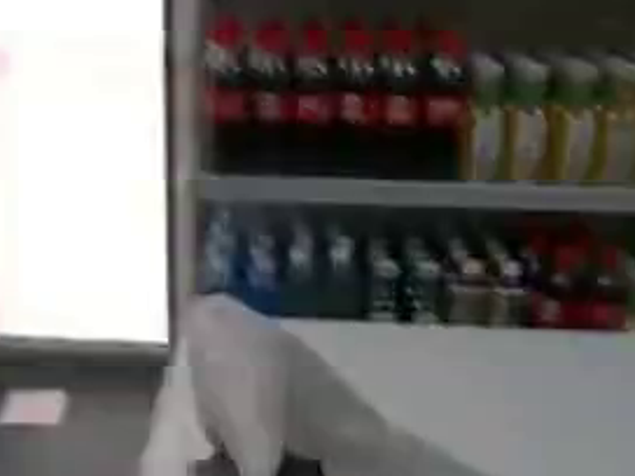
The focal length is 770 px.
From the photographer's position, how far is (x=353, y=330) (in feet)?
1.89

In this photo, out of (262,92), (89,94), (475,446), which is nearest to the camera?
(475,446)

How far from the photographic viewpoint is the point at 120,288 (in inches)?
81.02

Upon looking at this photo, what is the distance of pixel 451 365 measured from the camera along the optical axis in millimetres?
532

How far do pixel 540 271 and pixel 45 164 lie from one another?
1250 mm

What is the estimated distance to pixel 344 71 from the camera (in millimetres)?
1294

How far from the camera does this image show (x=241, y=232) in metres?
1.53

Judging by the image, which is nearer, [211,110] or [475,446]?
[475,446]

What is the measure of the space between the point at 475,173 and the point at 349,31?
330mm

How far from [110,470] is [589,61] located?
49.34 inches

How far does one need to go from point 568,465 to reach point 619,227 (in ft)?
4.08

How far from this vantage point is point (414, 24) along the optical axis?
1.50 meters

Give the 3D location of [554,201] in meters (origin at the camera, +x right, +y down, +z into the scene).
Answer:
(0.380, -0.057, 1.330)

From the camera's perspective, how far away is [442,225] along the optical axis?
1.59m

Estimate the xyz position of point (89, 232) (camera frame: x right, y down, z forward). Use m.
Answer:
(-0.613, -0.017, 2.012)

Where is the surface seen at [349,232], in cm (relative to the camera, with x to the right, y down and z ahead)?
(5.5, -1.0, 153.5)

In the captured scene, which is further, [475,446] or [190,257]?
[190,257]

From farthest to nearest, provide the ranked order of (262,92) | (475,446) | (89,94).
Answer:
1. (89,94)
2. (262,92)
3. (475,446)

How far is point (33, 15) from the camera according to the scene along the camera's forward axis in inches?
72.97

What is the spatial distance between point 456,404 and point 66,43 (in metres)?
1.67

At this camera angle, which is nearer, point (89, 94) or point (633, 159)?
point (633, 159)

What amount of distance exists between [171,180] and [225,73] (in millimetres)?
214

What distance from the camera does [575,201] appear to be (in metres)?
1.33
